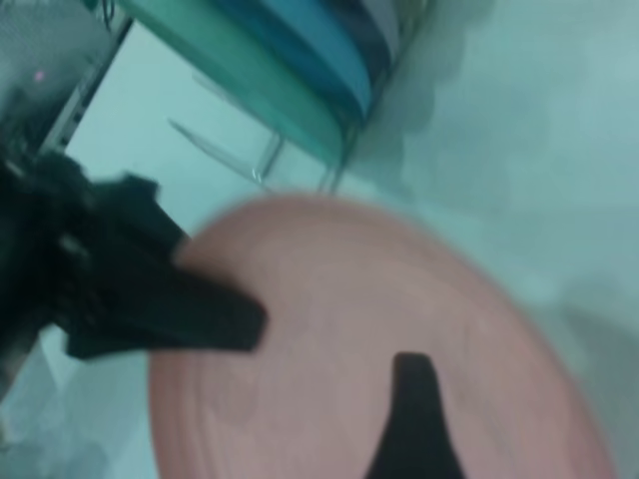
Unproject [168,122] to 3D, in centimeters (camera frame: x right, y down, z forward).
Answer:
(-15.6, -13.1, 65.3)

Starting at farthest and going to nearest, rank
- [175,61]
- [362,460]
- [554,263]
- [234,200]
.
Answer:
1. [175,61]
2. [234,200]
3. [554,263]
4. [362,460]

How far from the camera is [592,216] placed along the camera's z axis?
0.974ft

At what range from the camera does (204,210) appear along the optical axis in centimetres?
55.1

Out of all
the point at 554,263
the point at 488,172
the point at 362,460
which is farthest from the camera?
the point at 488,172

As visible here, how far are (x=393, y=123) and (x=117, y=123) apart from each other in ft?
1.492

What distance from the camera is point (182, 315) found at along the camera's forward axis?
0.788ft

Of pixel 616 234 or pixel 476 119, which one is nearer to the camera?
pixel 616 234

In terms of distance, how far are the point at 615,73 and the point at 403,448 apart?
0.928 ft

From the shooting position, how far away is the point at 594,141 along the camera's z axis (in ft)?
1.003

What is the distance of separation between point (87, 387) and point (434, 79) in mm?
436

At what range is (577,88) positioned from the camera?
0.320m

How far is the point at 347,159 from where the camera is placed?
1.413ft

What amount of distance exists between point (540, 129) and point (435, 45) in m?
0.107

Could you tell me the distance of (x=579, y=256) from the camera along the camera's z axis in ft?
0.972

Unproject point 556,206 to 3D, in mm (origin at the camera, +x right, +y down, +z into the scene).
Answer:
(123, -20, 311)

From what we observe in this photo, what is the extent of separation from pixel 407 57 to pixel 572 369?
238 mm

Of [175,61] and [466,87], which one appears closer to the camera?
[466,87]

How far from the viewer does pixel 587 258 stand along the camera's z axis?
29.3 cm

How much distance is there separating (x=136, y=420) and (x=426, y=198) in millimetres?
319

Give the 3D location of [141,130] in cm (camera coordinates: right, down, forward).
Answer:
(-19.6, -13.0, 69.4)

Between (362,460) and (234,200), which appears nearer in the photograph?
(362,460)

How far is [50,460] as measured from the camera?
59.9 cm
